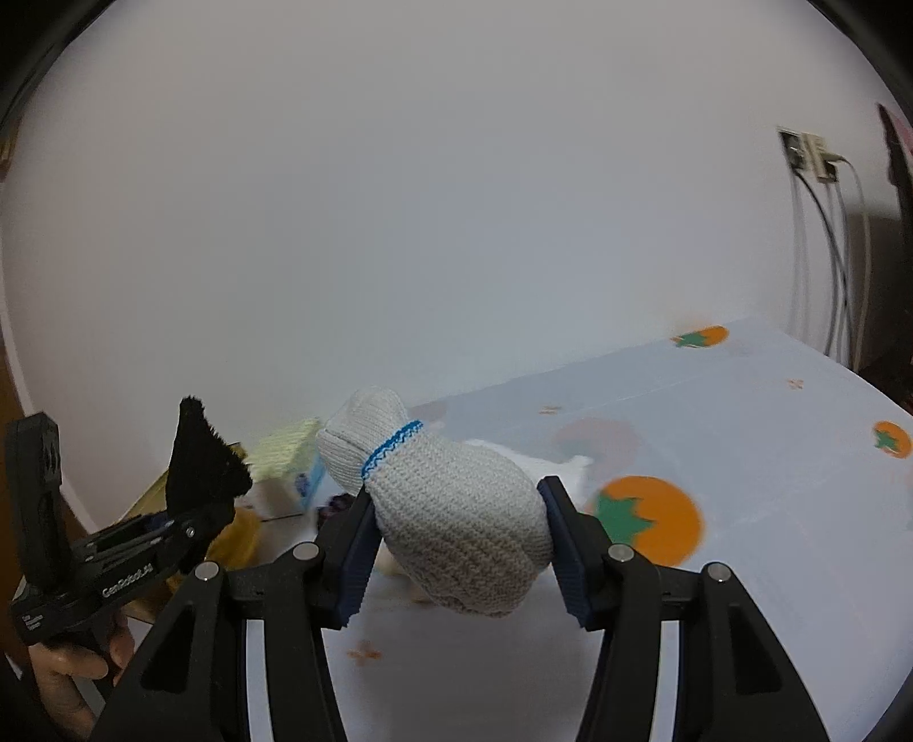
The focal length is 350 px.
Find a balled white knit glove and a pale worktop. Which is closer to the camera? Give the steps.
Balled white knit glove: pixel (456, 513), depth ≈ 9.9 cm
Pale worktop: pixel (742, 411), depth ≈ 27.5 cm
Comparison: 9.9 < 27.5
Closer: balled white knit glove
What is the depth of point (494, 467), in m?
0.111
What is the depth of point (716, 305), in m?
0.448
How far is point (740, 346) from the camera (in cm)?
38.2
